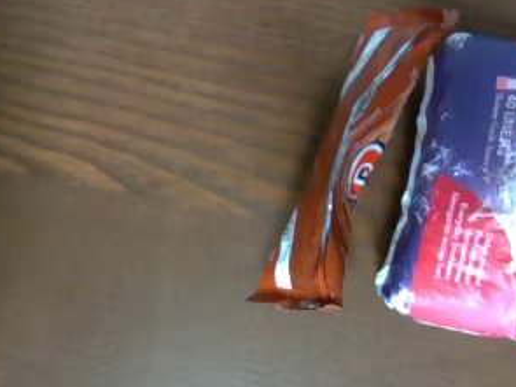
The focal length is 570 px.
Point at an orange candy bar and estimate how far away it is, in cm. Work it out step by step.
Pixel: (354, 156)
Edge pixels: (291, 308), (419, 9)
Span in pixels = √((419 - 291)² + (308 - 9)²) = 325 px
Actual span ≈ 17.2 cm
Distance from the camera = focal length · actual span / span in pixels = 570 · 17.2 / 325 = 30.2 cm
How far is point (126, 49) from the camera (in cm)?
33.7
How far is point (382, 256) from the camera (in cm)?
30.8
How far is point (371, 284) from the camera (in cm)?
30.7
